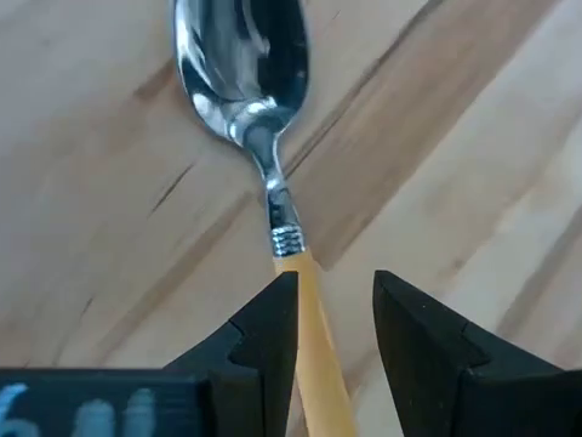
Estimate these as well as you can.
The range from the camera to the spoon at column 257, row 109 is 12.5 centimeters.
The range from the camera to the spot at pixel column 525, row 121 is 17.6 centimeters.
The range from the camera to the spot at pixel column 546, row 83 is 17.9 centimeters.
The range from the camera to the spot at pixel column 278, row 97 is 12.7 centimeters.
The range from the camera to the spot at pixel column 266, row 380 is 5.9 centimeters.
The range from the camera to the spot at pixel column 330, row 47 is 13.8 centimeters.
